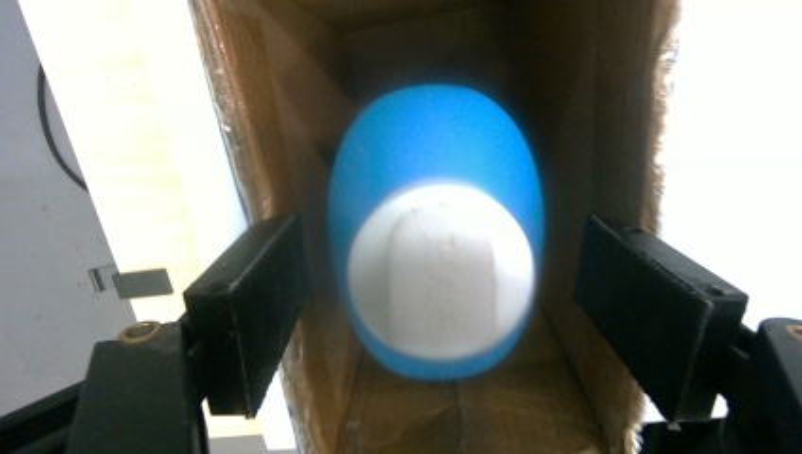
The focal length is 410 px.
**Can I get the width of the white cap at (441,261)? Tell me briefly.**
About 0.031 meters, judging by the image.

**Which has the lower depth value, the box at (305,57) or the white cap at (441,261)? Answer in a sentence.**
The closer one is the white cap.

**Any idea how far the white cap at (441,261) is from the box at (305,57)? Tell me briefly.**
0.117 meters or so.

